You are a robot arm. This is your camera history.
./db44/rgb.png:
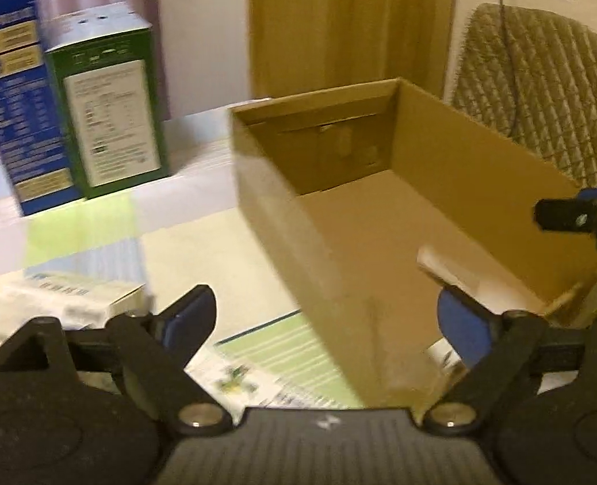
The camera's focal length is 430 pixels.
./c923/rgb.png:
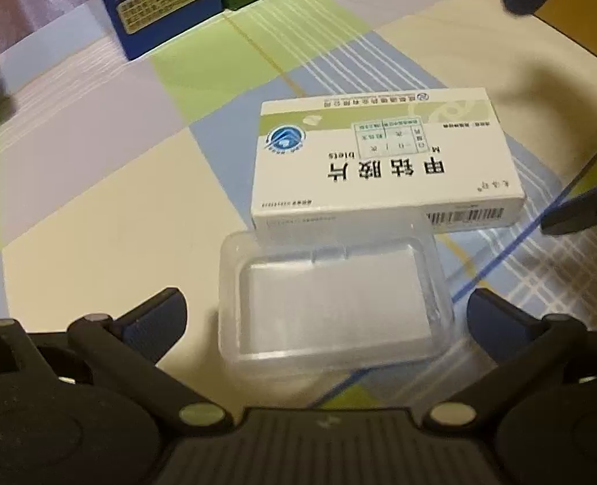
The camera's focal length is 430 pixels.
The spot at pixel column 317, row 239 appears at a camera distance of 191 millimeters.
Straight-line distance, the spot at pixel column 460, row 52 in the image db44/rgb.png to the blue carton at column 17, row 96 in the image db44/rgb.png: 823 millimeters.
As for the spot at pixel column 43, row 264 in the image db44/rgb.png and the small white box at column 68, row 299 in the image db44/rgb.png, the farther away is the spot at pixel column 43, row 264 in the image db44/rgb.png.
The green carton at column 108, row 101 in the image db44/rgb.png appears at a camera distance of 452 millimeters.
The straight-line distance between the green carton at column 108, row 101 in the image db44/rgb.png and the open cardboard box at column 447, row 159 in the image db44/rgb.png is 398 millimeters.
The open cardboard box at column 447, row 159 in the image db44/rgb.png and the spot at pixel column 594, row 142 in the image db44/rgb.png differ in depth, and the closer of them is the open cardboard box at column 447, row 159 in the image db44/rgb.png.
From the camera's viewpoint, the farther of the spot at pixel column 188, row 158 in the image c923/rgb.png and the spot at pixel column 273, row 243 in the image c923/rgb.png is the spot at pixel column 188, row 158 in the image c923/rgb.png.
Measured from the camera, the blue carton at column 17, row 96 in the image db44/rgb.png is 396 millimeters away.
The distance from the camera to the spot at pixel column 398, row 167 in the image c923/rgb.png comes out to 181 millimeters.
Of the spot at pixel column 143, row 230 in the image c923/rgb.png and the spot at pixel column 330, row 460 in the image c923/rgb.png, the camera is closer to the spot at pixel column 330, row 460 in the image c923/rgb.png.
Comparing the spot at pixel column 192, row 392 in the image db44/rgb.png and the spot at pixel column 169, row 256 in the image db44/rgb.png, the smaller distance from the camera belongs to the spot at pixel column 192, row 392 in the image db44/rgb.png.
